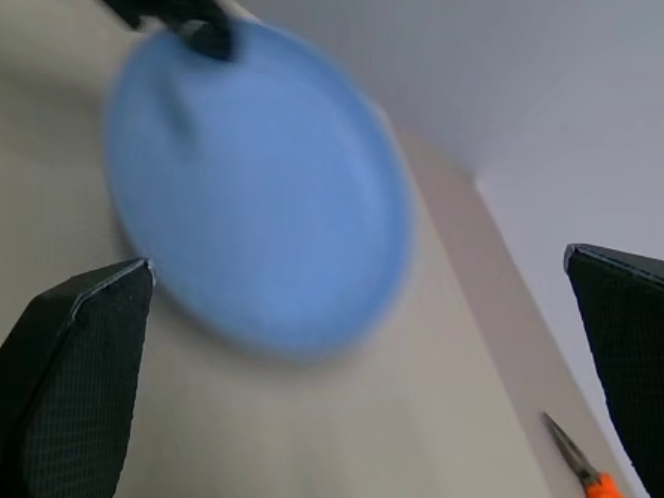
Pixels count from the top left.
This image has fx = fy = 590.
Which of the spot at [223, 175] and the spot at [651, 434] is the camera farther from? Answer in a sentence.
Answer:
When the spot at [223, 175] and the spot at [651, 434] are compared by camera distance, the farther is the spot at [223, 175].
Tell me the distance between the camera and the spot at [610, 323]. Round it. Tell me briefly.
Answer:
The scene depth at the spot at [610, 323] is 9 cm.
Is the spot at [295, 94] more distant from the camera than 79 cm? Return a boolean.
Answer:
false
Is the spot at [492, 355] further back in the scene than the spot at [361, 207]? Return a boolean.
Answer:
true
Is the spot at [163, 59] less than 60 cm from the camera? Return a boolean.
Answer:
true
